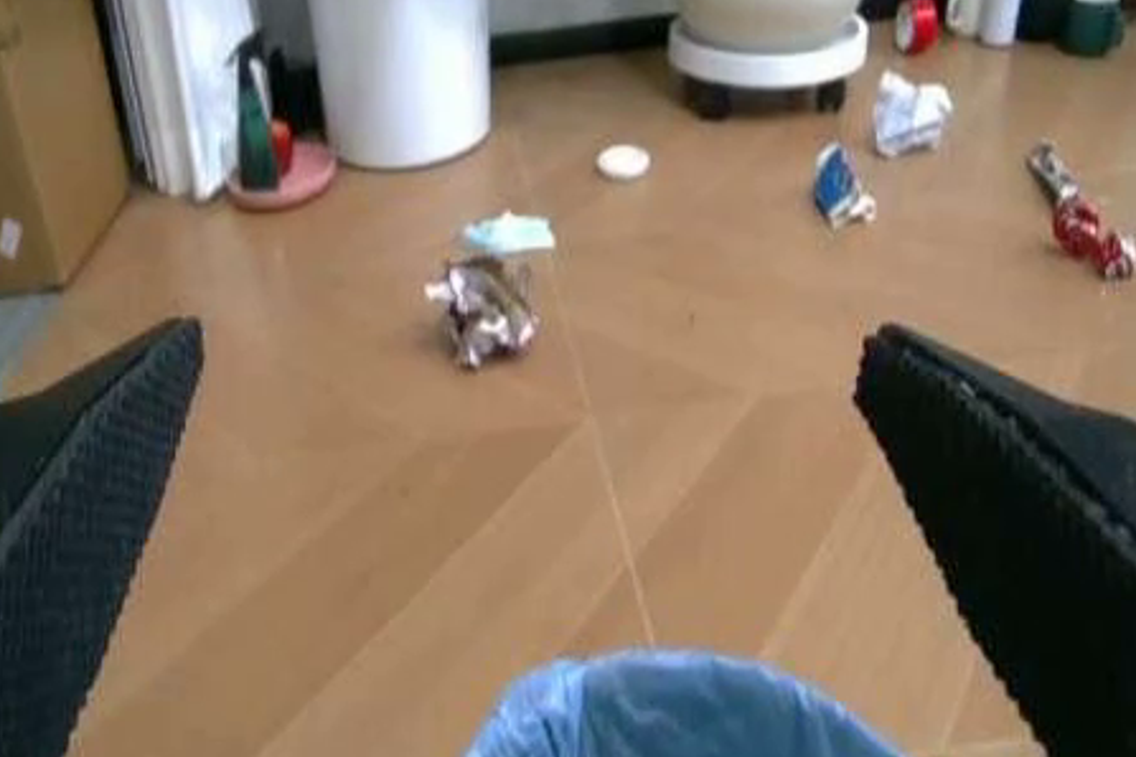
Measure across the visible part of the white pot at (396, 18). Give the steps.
Real size ≈ 33.6 cm
Edge pixels: (315, 24), (487, 12)
Size in pixels = √((487 - 315)² + (24 - 12)²) = 172 px
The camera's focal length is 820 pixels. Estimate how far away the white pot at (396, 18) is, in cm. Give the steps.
Distance from the camera = focal length · real size / size in pixels = 820 · 33.6 / 172 = 160.2 cm
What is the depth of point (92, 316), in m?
1.292
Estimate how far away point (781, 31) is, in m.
1.570
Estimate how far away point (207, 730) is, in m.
0.708
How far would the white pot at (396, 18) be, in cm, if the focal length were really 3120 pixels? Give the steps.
Distance from the camera = focal length · real size / size in pixels = 3120 · 33.6 / 172 = 609.5 cm
